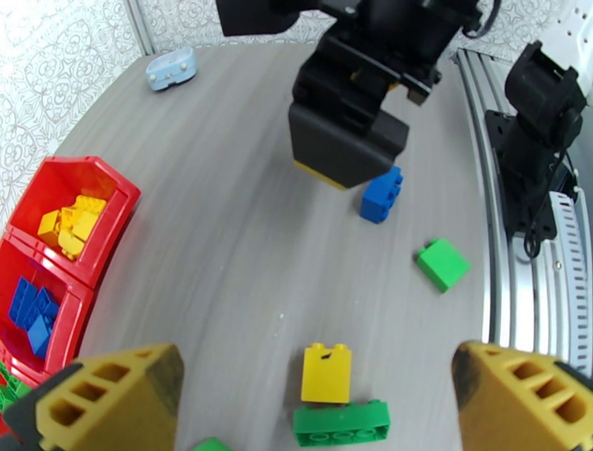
1. If you packed items into a bag while scanning the picture left to right, would the blue brick at (379,196) go in after the yellow brick at (87,219)? Answer in JSON.
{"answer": "yes"}
2. To approach the green brick at (441,262) from the side away from the yellow lego at (326,369), do I come in from the left or right, in the camera view? Answer in JSON.
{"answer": "right"}
3. If this photo were rotated a quarter turn anticlockwise, which part would the green brick at (441,262) end up in, bottom or top? Answer in JSON.
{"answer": "top"}
4. Which way, left or right in the image, would the yellow lego at (326,369) be shoved if the yellow brick at (87,219) were pushed straight into it? Answer in JSON.
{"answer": "right"}
